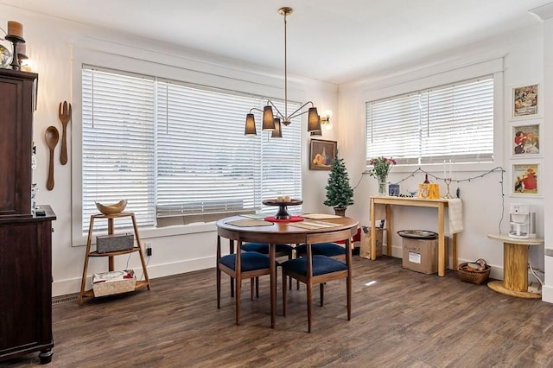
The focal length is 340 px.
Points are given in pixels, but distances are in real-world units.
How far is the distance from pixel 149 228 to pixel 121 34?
6.88 feet

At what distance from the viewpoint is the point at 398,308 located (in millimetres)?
2984

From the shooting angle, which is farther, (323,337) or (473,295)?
(473,295)

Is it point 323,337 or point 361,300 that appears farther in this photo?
point 361,300

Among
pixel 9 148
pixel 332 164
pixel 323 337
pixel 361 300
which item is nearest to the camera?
pixel 9 148

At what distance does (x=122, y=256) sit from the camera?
3.70 m

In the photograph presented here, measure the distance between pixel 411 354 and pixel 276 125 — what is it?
206 centimetres

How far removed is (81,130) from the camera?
135 inches

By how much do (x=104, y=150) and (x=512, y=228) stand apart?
4.27 meters

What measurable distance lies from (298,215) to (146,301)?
163 cm

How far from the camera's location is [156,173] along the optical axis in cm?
391

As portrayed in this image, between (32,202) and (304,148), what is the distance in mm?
3706

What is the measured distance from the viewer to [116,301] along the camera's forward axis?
3.20 metres

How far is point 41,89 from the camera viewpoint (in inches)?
127

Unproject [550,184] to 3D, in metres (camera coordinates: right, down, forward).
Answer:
(2.46, 0.00, 3.08)

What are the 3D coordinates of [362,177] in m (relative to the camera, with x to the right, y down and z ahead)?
(1.33, -0.10, 5.30)

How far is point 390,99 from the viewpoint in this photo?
4922mm

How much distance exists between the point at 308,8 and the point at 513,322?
3.10m

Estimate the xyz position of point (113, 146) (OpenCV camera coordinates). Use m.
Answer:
(-1.72, -0.40, 3.62)

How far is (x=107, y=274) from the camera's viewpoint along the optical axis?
3289 millimetres

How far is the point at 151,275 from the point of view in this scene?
3.86m

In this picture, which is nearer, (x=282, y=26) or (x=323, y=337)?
(x=323, y=337)

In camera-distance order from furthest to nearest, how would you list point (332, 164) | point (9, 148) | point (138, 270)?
1. point (332, 164)
2. point (138, 270)
3. point (9, 148)
